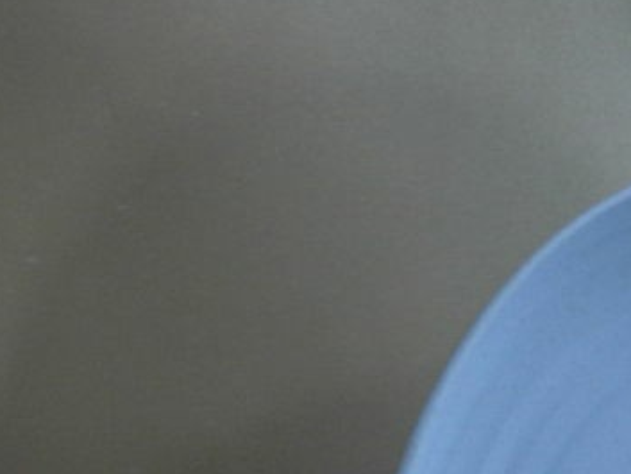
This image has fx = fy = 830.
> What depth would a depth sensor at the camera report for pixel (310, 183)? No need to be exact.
0.25 m
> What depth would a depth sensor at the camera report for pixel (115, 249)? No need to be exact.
0.22 m
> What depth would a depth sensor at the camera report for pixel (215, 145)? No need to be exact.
0.24 m
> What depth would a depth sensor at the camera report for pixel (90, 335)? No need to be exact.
0.21 m
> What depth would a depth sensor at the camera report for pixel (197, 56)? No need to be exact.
0.24 m
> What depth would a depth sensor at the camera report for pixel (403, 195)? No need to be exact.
0.26 m
